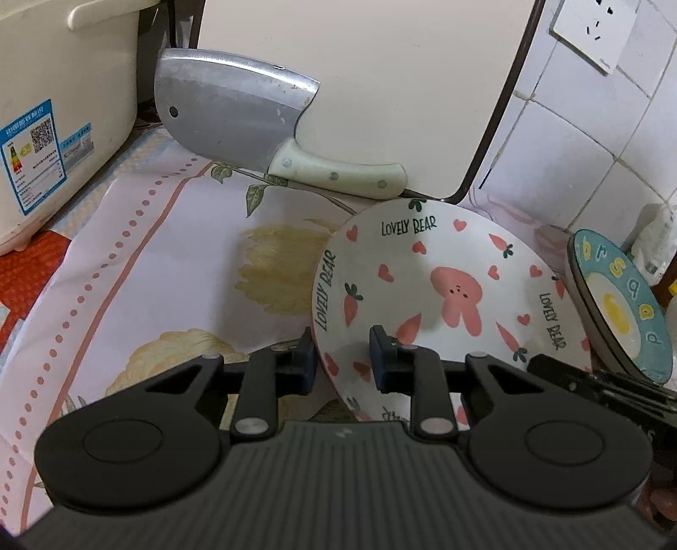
<question>Which lies at a shorter distance from the camera: the flowered tabletop located at (178,271) or the surface at (316,219)?
A. the surface at (316,219)
B. the flowered tabletop located at (178,271)</question>
<answer>B</answer>
<question>How far is the empty rabbit bowl located at (440,296) from me, looking through this camera?
A. 207 millimetres
B. 97 millimetres
C. 46 millimetres
D. 440 millimetres</question>
<answer>A</answer>
<question>whats closer to the camera the surface at (483,192) or the surface at (110,79)
A. the surface at (483,192)
B. the surface at (110,79)</question>
<answer>B</answer>
<question>Which sits closer to the camera, the surface at (109,180) or the surface at (206,324), in this frame?
A. the surface at (206,324)
B. the surface at (109,180)</question>
<answer>A</answer>
<question>Tell me if the surface at (130,264) is nearer to the camera than 100 millimetres.
A. Yes
B. No</question>
<answer>B</answer>
<question>How far does the camera sit from the surface at (107,111)?
A. 329 millimetres
B. 100 millimetres
C. 181 millimetres
D. 597 millimetres</question>
<answer>C</answer>
<question>What's the length of the vector from the surface at (483,192) to the empty rabbit bowl located at (440,296)?
A. 104 millimetres
B. 34 millimetres
C. 182 millimetres
D. 59 millimetres</question>
<answer>C</answer>
